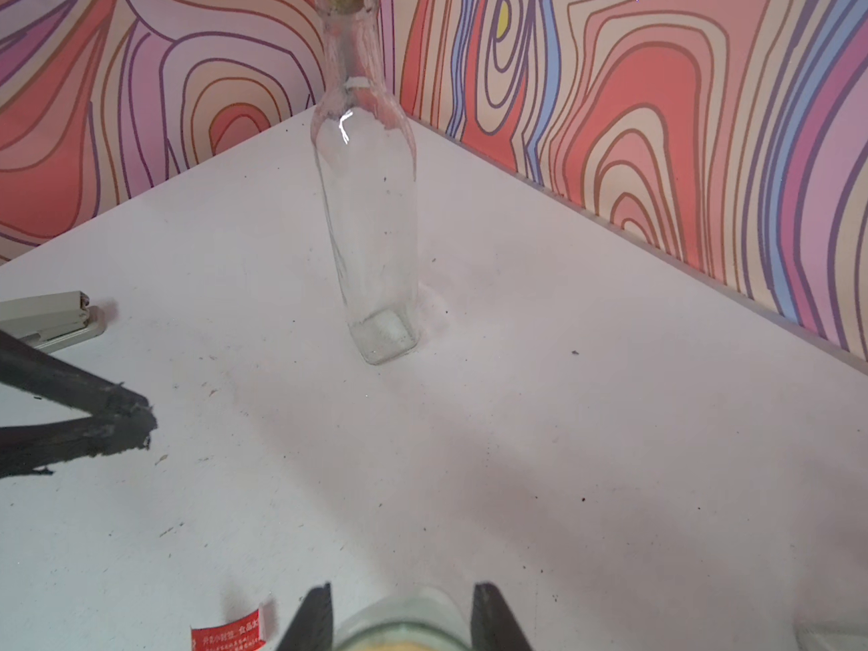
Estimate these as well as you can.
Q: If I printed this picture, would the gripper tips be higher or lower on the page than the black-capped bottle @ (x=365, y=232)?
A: In the picture, the gripper tips appear lower than the black-capped bottle @ (x=365, y=232).
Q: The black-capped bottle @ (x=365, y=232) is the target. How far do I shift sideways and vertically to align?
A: Move 3.0 centimeters left and 2.2 centimeters up.
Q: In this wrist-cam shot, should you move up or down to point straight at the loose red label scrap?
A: Looks like down.
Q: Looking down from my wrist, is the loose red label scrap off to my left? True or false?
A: true
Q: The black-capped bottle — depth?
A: The black-capped bottle sits about 29.7 centimeters away.
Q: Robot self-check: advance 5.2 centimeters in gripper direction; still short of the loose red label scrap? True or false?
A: true
